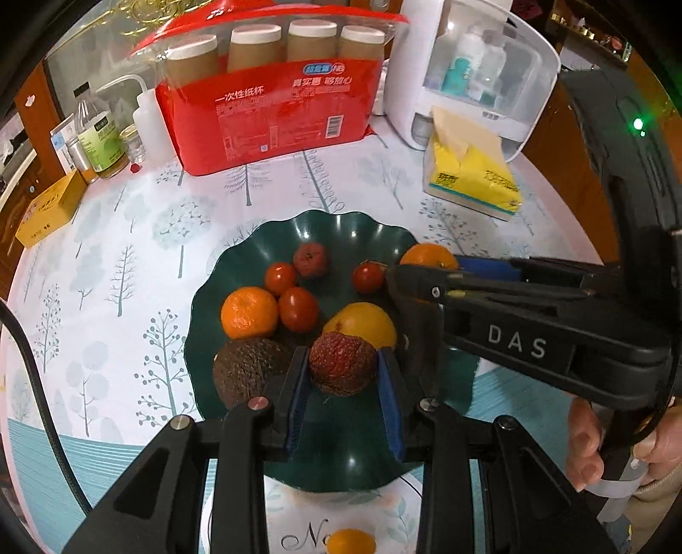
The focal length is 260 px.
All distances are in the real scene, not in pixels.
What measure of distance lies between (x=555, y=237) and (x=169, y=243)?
559 millimetres

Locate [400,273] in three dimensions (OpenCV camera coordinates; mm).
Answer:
(35, -9, 146)

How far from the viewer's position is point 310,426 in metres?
0.180

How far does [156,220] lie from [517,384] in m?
0.456

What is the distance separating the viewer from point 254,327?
18.3cm

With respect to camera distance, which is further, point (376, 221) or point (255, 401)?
point (376, 221)

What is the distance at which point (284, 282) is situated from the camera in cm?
20.9

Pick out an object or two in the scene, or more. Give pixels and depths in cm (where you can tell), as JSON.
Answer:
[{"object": "white storage box", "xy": [478, 72]}, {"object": "yellow tissue pack", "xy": [473, 174], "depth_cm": 27.5}, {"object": "kumquat", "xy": [351, 541]}, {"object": "mandarin", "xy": [249, 312], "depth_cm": 18.3}, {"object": "avocado", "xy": [247, 370], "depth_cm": 14.2}, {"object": "yellow box", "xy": [47, 209]}]

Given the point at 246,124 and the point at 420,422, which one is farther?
the point at 246,124

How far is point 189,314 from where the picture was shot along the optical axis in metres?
0.216

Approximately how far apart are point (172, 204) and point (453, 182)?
36.0 cm

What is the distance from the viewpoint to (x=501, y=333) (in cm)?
6.9

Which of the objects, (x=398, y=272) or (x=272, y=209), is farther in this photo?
(x=272, y=209)

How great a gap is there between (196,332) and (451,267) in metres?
0.192

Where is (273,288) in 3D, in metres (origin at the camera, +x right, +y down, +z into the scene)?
(-0.054, 0.000, 0.211)

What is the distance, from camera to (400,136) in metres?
0.389

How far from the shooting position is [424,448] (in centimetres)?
6.5

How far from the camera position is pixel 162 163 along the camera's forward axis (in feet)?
1.050
